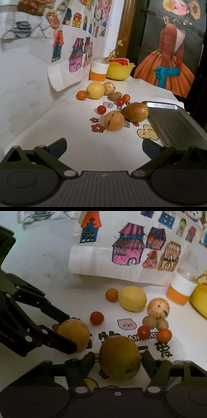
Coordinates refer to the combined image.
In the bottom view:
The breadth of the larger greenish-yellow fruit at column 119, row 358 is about 0.046 m.
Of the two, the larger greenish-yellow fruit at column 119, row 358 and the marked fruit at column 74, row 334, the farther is the marked fruit.
